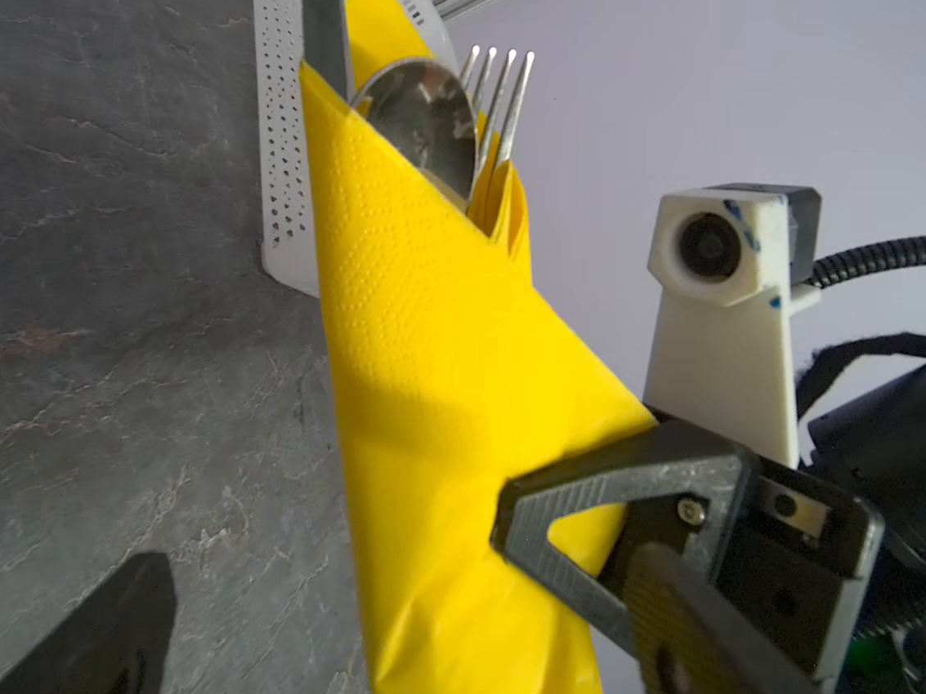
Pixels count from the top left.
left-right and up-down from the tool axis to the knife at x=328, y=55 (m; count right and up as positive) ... -0.011, 0.073
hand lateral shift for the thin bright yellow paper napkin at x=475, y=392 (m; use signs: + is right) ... 0.021
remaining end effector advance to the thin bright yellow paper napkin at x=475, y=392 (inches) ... 1.5
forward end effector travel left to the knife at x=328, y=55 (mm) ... 62
